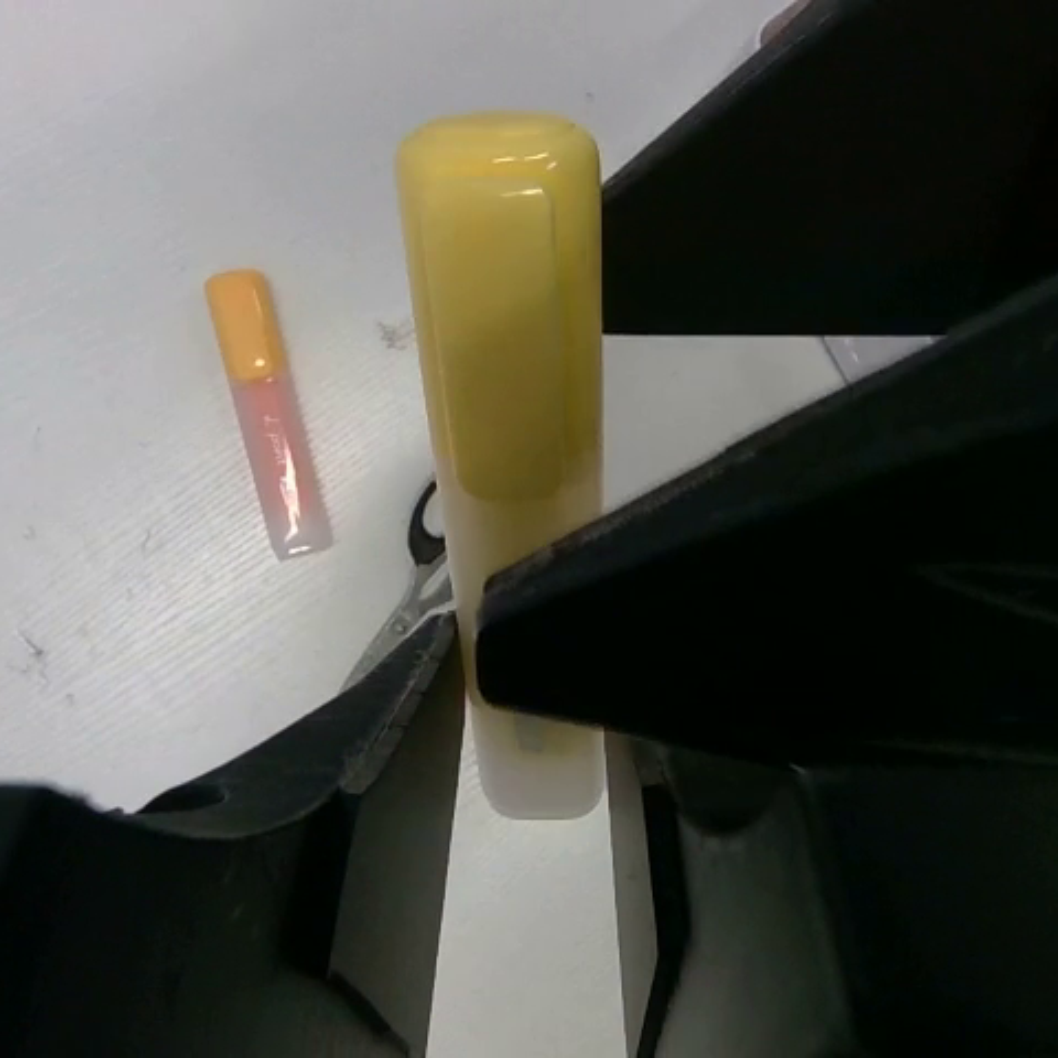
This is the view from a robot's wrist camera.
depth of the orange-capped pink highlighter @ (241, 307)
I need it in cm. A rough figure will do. Looks like 35 cm.
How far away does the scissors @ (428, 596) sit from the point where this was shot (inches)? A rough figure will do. Roughly 15 in from the viewpoint.
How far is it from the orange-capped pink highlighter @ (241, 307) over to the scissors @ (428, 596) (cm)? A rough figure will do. roughly 14 cm
